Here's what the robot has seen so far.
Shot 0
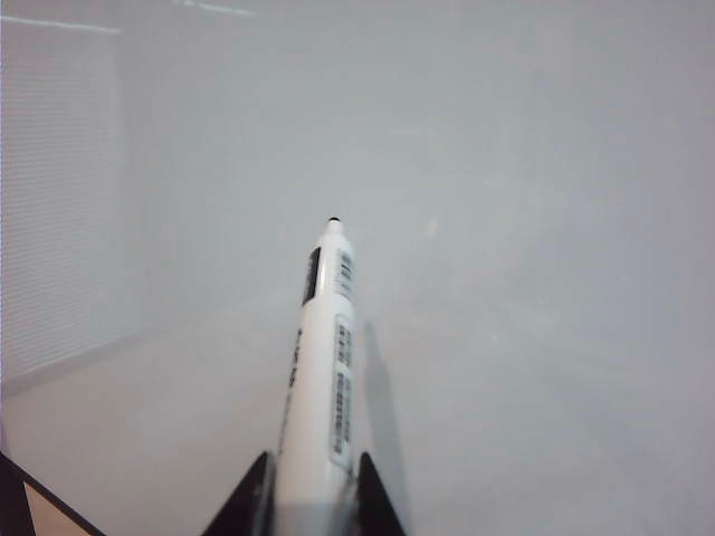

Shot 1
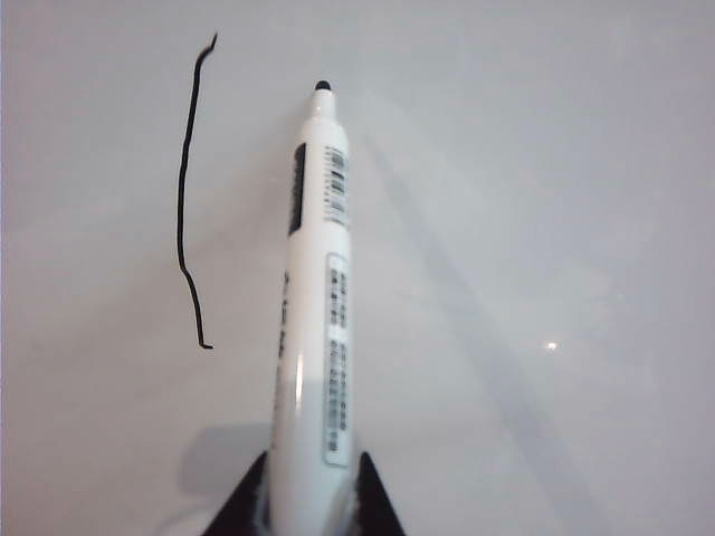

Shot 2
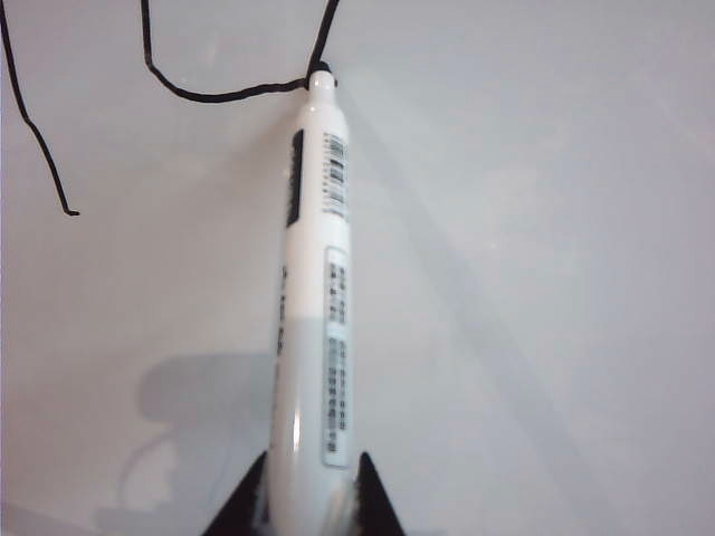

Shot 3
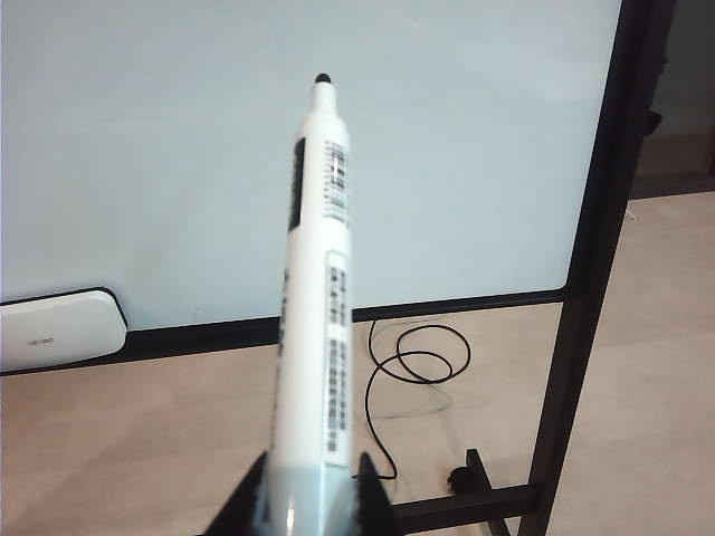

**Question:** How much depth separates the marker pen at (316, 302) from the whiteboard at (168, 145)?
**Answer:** 30.3 centimeters

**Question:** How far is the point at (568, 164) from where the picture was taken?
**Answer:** 45.9 centimeters

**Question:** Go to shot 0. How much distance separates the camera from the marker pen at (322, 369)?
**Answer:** 11.8 centimeters

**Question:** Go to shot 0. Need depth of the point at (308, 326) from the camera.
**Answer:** 13.2 centimeters

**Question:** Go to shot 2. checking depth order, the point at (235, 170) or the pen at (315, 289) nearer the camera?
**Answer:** the pen at (315, 289)

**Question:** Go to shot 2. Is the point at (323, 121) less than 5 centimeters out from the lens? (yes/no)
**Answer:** no

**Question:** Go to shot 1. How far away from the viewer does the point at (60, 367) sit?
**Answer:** 27.2 centimeters

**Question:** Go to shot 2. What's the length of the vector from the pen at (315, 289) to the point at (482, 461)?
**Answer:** 14.9 centimeters

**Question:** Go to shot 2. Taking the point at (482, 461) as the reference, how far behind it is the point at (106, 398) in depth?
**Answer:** 3.9 centimeters

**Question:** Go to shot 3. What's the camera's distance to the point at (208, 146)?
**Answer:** 40.9 centimeters

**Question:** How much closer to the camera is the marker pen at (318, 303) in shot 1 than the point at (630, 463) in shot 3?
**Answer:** 101.3 centimeters

